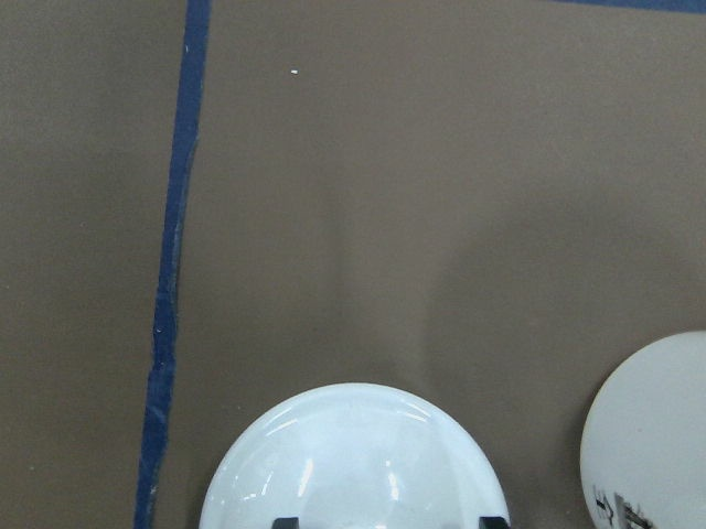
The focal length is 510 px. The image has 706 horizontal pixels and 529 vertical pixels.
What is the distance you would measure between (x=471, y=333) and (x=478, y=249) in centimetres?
3.3

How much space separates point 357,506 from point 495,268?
10.0 cm

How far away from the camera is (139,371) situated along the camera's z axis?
19.6 centimetres

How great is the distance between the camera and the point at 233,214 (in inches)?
7.90

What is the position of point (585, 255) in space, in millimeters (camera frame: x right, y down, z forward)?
(91, -5, 200)

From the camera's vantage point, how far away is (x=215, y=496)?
0.18m

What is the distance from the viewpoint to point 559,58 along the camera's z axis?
0.21m

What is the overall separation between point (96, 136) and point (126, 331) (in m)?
0.08

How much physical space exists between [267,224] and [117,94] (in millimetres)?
81

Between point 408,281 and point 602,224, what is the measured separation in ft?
0.26

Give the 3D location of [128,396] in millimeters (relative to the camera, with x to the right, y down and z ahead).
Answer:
(-86, 50, 196)

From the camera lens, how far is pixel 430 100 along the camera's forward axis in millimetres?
204

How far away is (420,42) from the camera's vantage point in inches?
8.12

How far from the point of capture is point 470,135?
0.20m

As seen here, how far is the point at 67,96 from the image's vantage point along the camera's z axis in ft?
0.67

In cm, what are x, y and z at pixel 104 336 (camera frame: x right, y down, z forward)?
(-9.6, 2.7, 19.8)

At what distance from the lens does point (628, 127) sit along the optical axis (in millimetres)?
204

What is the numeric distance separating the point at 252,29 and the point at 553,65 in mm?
122
